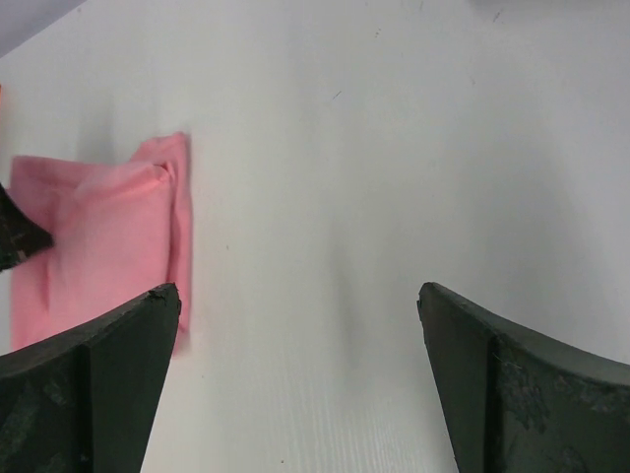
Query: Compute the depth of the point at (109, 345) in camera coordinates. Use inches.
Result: It's about 3.7 in away.
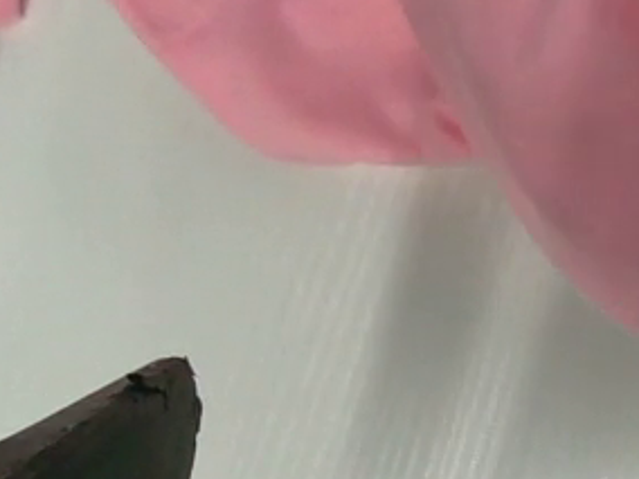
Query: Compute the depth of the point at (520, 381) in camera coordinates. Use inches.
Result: It's about 9.3 in away.
